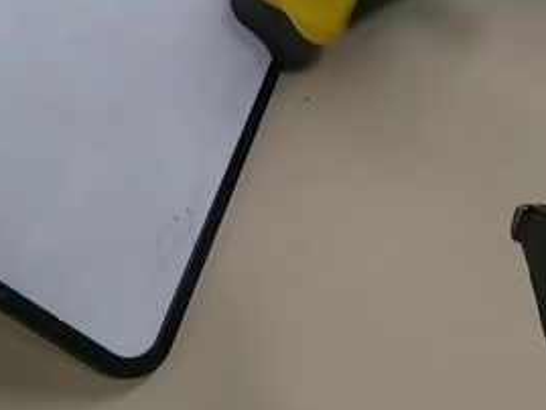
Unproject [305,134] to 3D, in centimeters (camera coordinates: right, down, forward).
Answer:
(0.8, -1.9, 22.0)

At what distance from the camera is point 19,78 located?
172 mm

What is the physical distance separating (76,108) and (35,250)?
35 millimetres

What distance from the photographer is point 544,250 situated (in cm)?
10.1

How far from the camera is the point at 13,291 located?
0.160 metres

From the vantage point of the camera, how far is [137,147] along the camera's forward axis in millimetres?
186

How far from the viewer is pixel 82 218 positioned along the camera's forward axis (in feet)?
0.566

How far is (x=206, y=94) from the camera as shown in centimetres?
20.3

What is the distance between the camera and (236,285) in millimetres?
197

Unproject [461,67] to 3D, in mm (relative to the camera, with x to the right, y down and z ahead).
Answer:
(56, -41, 245)

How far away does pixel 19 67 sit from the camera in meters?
0.173

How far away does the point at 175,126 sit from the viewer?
0.638 ft

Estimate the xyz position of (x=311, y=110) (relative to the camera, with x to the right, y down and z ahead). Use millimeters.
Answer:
(10, -26, 223)
